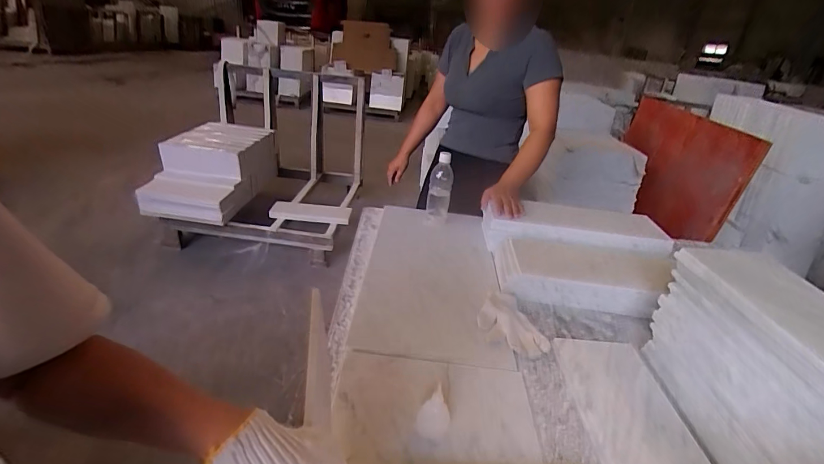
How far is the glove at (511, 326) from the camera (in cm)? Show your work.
Endpoints: (488, 294), (538, 358)
Actual span: about 16.1 cm
Apparent span = sqrt((538 - 488)^2 + (358 - 294)^2) = 81 px
Focal length: about 400 px
Distance from the camera = focal length * actual span / apparent span = 400 * 16.1 / 81 = 79.5 cm
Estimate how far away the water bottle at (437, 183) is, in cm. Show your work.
Endpoints: (446, 151), (435, 224)
Actual span: about 20.2 cm
Apparent span = sqrt((446 - 435)^2 + (224 - 151)^2) = 74 px
Distance from the camera = focal length * actual span / apparent span = 400 * 20.2 / 74 = 109.2 cm
